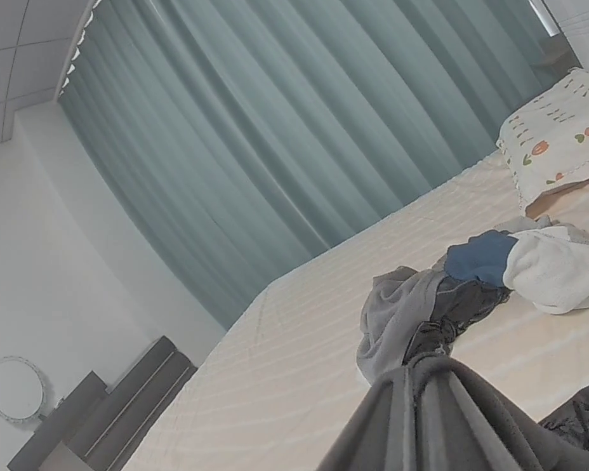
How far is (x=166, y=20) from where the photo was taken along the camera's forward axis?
1902mm

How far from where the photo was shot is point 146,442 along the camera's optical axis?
126.0 cm

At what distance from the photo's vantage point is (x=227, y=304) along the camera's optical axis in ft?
9.807

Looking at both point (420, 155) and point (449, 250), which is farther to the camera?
point (420, 155)

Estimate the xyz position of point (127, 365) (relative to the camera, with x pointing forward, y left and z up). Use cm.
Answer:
(280.1, 148.9, -110.5)

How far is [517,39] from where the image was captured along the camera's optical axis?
1081 millimetres

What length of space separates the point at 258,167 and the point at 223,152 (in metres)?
0.272

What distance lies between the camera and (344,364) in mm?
732

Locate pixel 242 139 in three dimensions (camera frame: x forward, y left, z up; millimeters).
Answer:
(2044, 336, 576)

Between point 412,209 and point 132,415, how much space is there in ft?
8.367

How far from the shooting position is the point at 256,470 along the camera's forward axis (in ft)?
2.083

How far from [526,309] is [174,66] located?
7.679 ft

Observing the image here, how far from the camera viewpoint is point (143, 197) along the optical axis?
2.835m

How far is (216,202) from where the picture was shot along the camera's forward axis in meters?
2.418

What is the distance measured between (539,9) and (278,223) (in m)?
1.907

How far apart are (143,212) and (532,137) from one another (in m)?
2.974

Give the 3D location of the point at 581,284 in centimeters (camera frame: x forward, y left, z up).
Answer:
(32.4, -36.9, -7.7)

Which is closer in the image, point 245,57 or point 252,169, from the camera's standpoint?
point 245,57

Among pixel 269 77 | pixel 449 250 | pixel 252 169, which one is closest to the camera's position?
pixel 449 250

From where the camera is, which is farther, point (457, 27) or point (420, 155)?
point (420, 155)

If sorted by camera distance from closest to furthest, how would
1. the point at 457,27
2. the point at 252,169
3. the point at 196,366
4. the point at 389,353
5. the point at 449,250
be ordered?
1. the point at 389,353
2. the point at 449,250
3. the point at 457,27
4. the point at 252,169
5. the point at 196,366

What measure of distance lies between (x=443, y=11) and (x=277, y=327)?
1.550 meters

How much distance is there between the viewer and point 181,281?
3.159 m
